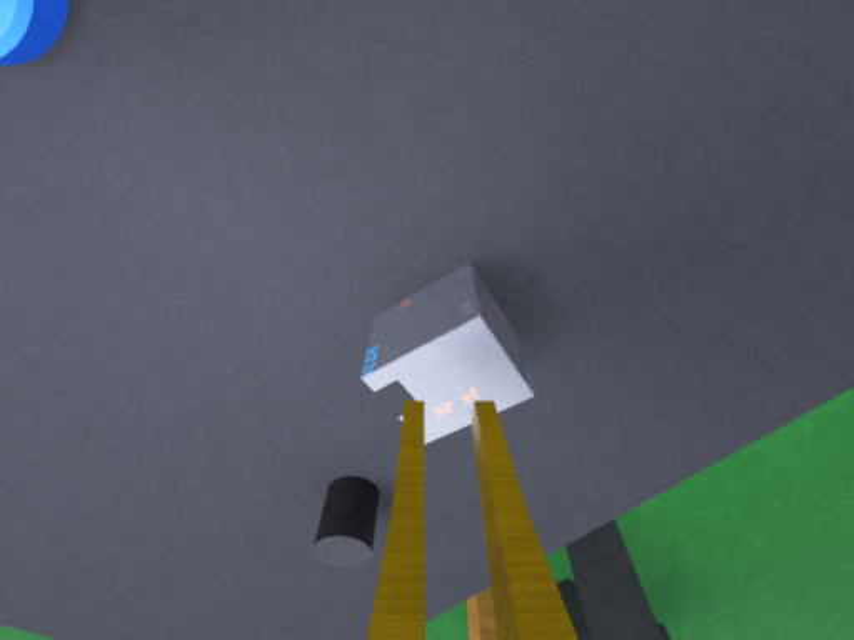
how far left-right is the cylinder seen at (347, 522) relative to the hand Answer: left by 6.5 cm
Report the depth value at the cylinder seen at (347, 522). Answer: 29.2 cm
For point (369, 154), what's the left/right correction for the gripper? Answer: left by 3.5 cm
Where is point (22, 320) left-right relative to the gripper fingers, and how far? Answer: left by 25.7 cm
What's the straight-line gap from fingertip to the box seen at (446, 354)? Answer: 4.0 cm
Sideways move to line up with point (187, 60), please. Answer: left by 11.2 cm
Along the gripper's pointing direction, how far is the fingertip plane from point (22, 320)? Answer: 10.4 cm
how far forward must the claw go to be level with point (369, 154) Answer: 9.9 cm
